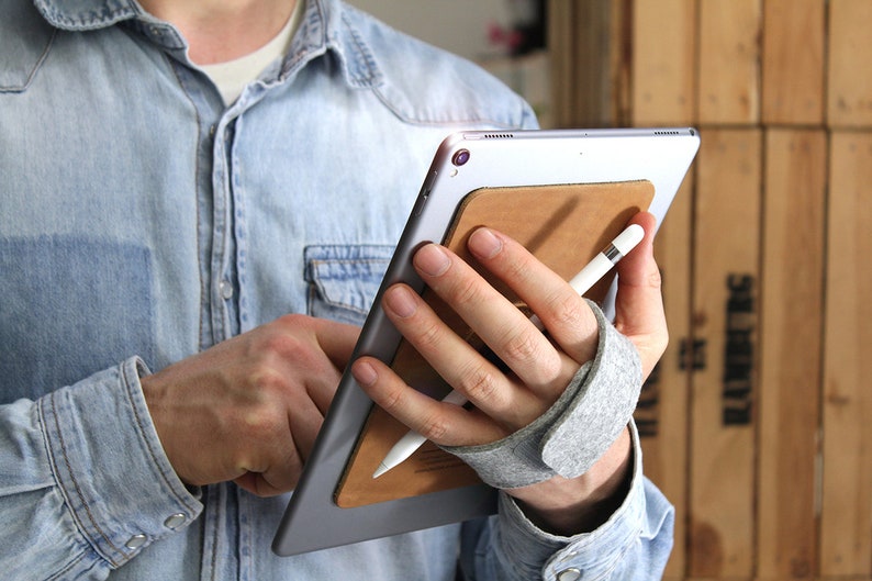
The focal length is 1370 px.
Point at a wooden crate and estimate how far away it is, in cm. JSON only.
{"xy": [724, 353], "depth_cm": 129.6}
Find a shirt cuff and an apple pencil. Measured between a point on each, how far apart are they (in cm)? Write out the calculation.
Shirt cuff: at (113, 462), depth ≈ 67.6 cm
Apple pencil: at (577, 283), depth ≈ 63.1 cm
Offset in the image plane ≈ 24.1 cm
Depth offset = 67.6 - 63.1 = 4.5 cm
Distance = √(offset in the image plane² + depth offset²) = √(24.1² + 4.5²) = 24.5 cm
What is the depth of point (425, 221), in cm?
58.2
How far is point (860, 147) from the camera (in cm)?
129.0
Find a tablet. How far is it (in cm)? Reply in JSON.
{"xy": [447, 210], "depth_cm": 58.5}
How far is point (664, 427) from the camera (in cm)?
129.8
